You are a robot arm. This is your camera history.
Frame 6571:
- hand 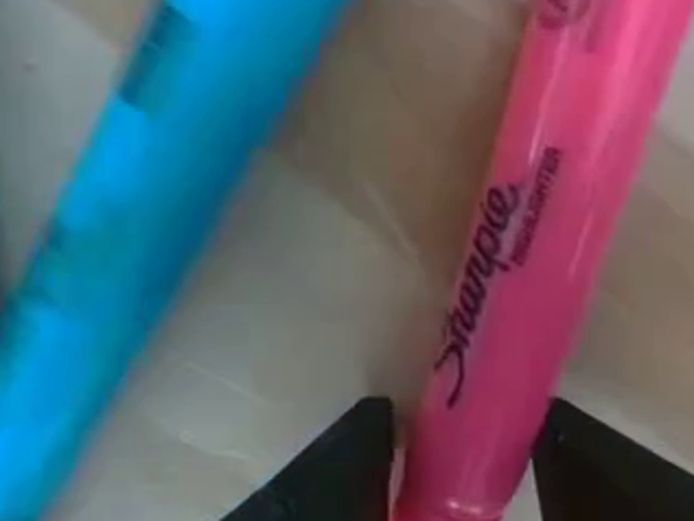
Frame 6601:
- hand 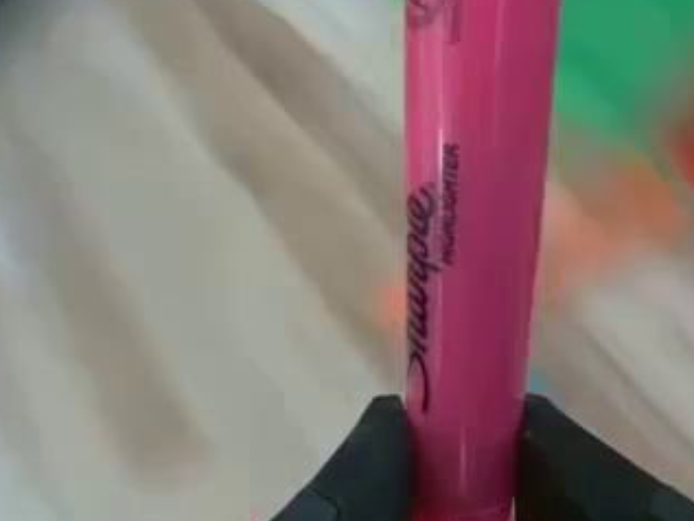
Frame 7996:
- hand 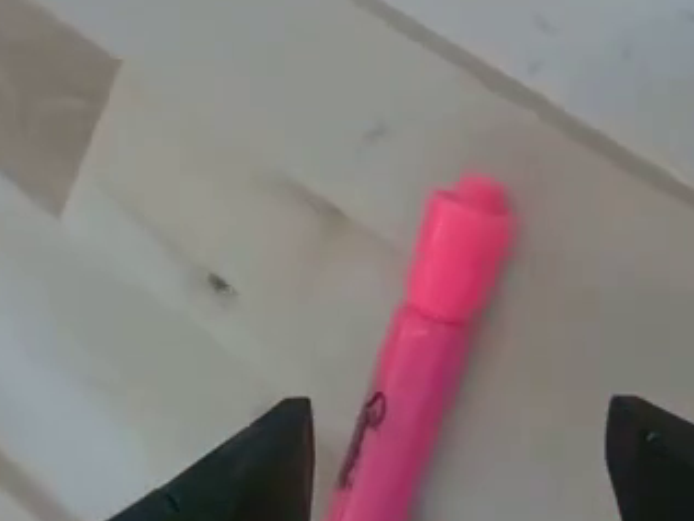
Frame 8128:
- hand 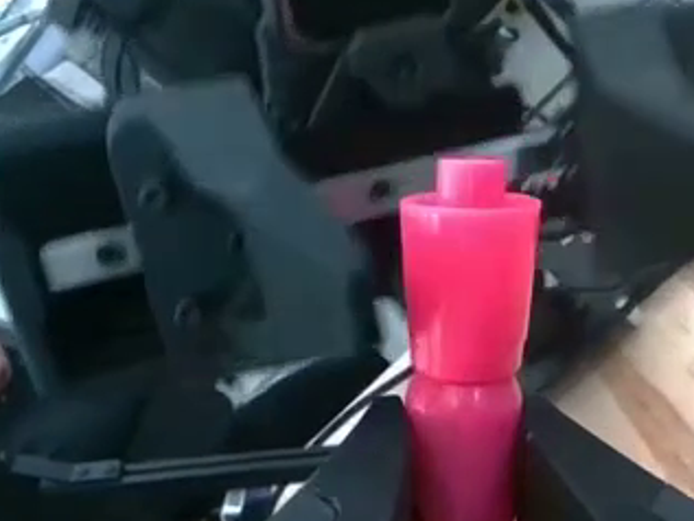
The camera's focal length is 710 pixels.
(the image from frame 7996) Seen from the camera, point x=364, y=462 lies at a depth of 153 millimetres.
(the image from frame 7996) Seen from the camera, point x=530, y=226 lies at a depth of 149 millimetres.
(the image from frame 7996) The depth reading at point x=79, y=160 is 193 millimetres.
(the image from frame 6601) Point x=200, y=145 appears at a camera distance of 405 millimetres.
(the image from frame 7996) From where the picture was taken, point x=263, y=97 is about 169 millimetres away.
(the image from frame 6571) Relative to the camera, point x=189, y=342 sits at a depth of 106 millimetres.
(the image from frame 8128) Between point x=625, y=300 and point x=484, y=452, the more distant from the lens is point x=625, y=300.
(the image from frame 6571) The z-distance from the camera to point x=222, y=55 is 81 millimetres.
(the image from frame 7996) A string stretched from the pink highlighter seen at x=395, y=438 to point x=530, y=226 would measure 54 millimetres.
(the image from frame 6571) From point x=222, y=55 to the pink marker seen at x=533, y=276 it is 43 millimetres.
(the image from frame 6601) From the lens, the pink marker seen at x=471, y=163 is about 79 millimetres away.
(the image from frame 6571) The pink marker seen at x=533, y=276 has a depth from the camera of 83 millimetres.
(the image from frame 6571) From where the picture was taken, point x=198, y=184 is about 86 millimetres away.
